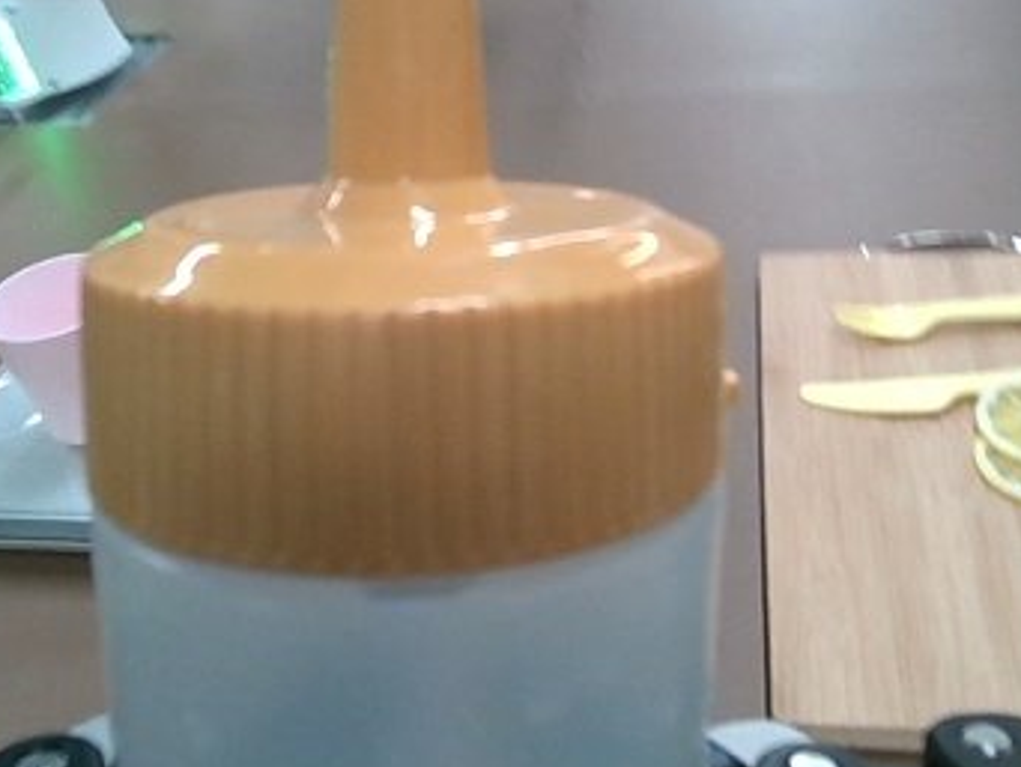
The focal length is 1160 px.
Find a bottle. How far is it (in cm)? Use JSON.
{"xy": [410, 392], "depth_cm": 7.5}
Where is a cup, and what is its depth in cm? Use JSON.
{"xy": [34, 311], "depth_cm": 61.6}
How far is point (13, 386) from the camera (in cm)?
67.6
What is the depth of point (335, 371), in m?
0.075
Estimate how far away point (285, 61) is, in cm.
112.6
